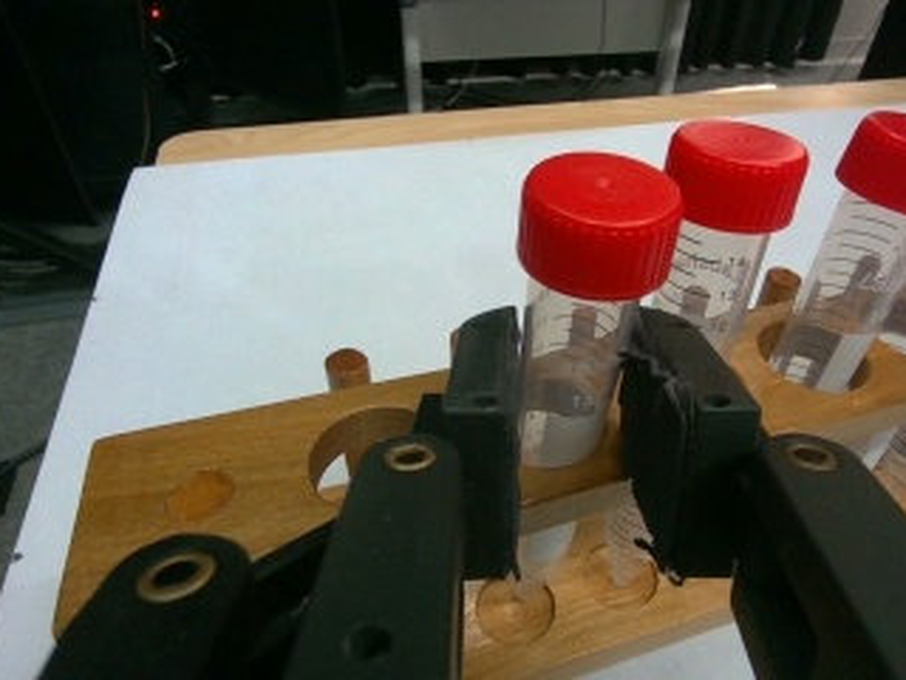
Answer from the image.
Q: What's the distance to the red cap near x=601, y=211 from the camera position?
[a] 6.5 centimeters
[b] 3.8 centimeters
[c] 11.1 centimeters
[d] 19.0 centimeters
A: [a] 6.5 centimeters
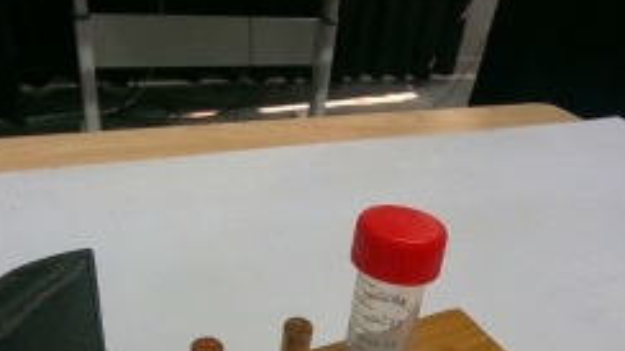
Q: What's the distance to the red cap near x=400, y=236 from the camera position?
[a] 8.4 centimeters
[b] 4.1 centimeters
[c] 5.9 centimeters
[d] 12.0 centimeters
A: [d] 12.0 centimeters
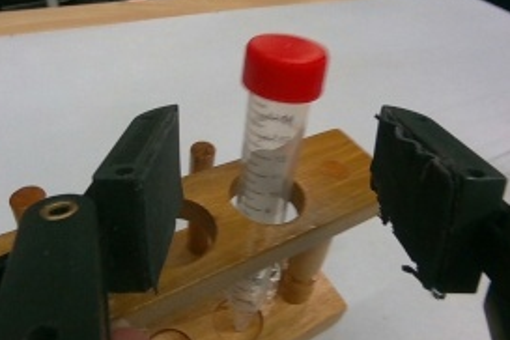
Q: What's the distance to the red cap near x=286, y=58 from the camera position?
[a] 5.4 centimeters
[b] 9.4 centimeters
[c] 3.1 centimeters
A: [b] 9.4 centimeters
